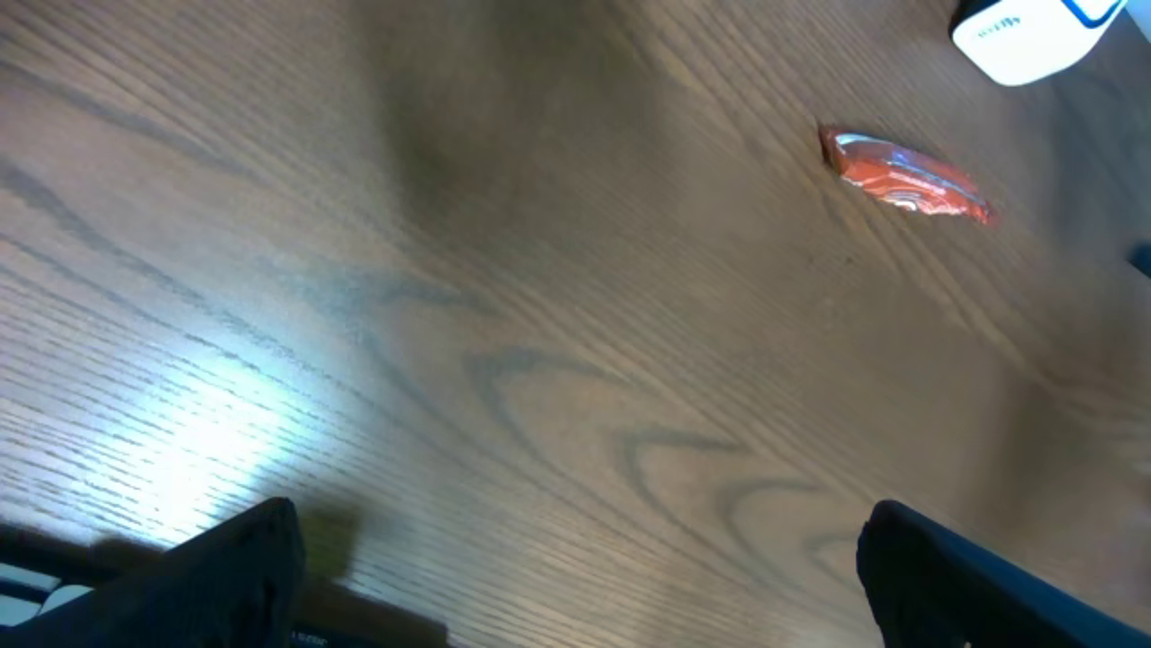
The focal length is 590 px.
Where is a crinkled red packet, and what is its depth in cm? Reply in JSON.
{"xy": [918, 182], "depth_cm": 43.6}
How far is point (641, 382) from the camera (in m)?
0.393
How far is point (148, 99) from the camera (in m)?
0.277
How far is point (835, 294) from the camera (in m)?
0.447
